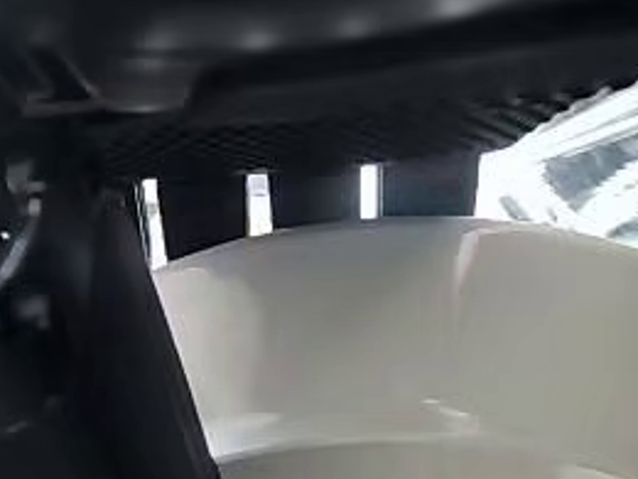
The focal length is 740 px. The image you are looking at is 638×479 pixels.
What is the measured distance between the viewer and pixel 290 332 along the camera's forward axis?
99 millimetres

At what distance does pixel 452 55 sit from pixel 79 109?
28mm

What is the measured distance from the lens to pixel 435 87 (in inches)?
2.45

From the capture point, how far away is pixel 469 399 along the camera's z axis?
94mm

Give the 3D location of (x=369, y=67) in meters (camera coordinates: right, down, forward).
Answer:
(0.003, -0.012, 0.058)

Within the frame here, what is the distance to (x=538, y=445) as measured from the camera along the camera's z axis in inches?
3.58

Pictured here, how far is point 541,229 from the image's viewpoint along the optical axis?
0.108 metres

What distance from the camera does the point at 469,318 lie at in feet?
0.327

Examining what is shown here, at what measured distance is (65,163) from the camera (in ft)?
0.192

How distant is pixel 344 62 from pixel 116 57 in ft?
0.054

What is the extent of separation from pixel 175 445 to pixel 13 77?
0.114ft

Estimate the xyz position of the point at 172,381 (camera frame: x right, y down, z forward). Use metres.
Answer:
(-0.014, 0.014, 0.069)

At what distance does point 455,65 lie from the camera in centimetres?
6.0

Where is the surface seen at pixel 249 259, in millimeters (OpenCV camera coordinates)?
(-10, 3, 106)

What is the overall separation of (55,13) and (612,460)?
82 millimetres

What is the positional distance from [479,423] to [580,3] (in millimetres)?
52

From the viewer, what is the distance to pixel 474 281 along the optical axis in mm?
102
